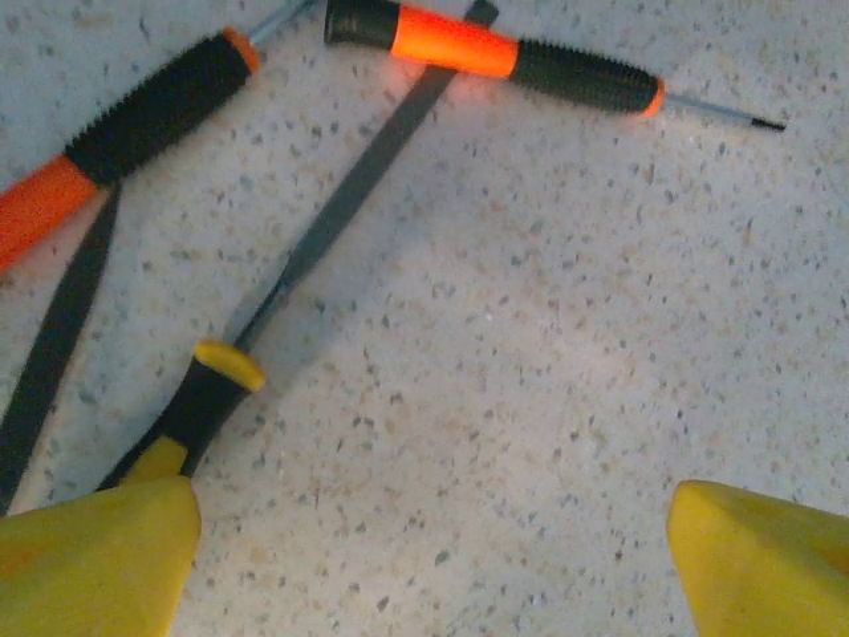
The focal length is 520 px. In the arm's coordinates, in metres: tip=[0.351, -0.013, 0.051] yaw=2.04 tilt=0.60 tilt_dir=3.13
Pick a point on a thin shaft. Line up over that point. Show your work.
Thin shaft: pixel (260, 39)
Going straight down, the gripper lands at: (384, 459)
Error right in the image ~ -0.033 m
Error up in the image ~ 0.104 m
Image right, in the arm's axes = (cos(yaw), sin(yaw)) = (cos(2.04), sin(2.04)) = (-0.452, 0.892)
Image up, in the arm's axes = (-sin(yaw), cos(yaw)) = (-0.892, -0.452)
Move = error right * image right + error up * image up = -0.033 * (-0.452, 0.892) + 0.104 * (-0.892, -0.452) = (-0.078, -0.076) m
Goal = tip + move = (0.351, -0.013) + (-0.078, -0.076) = (0.273, -0.089) m
Length of the move = sqrt((-0.078)**2 + (-0.076)**2) = 0.109 m
Already lined up (within 0.02 m)? 0.109 >= 0.02, so no
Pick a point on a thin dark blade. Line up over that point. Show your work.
Thin dark blade: pixel (72, 301)
Going straight down, the gripper lands at: (384, 459)
Error right in the image ~ -0.071 m
Error up in the image ~ 0.038 m
Image right, in the arm's axes = (cos(yaw), sin(yaw)) = (cos(2.04), sin(2.04)) = (-0.452, 0.892)
Image up, in the arm's axes = (-sin(yaw), cos(yaw)) = (-0.892, -0.452)
Move = error right * image right + error up * image up = -0.071 * (-0.452, 0.892) + 0.038 * (-0.892, -0.452) = (-0.002, -0.081) m
Goal = tip + move = (0.351, -0.013) + (-0.002, -0.081) = (0.349, -0.094) m
Length of the move = sqrt((-0.002)**2 + (-0.081)**2) = 0.081 m
Already lined up (within 0.02 m)? 0.081 >= 0.02, so no
